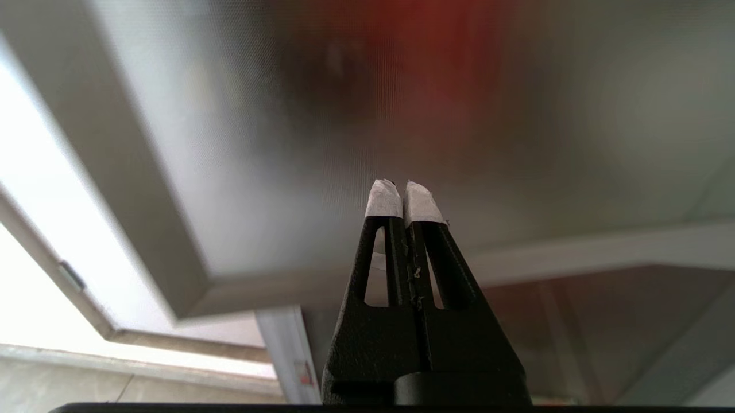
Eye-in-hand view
The spot at pixel (x=42, y=307) lies at roughly 101cm from the camera.
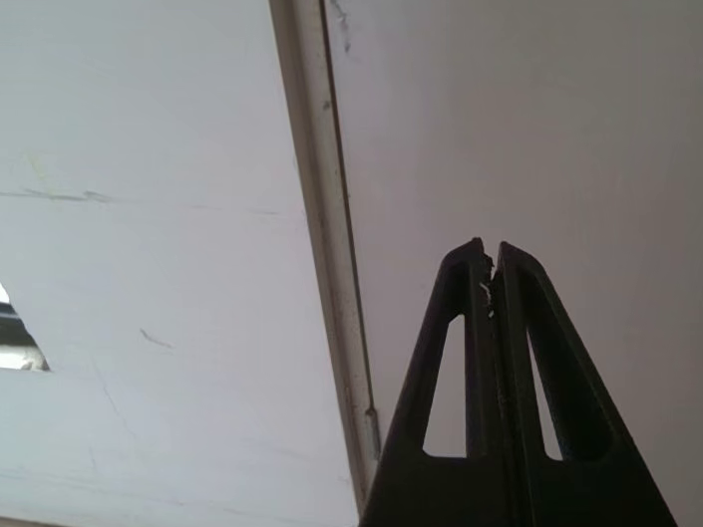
The spot at pixel (x=82, y=497) lies at roughly 115cm from the camera.
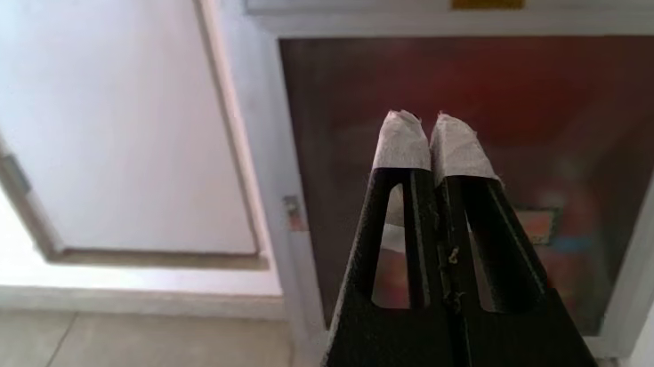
The spot at pixel (x=263, y=27) lies at roughly 78cm from the camera.
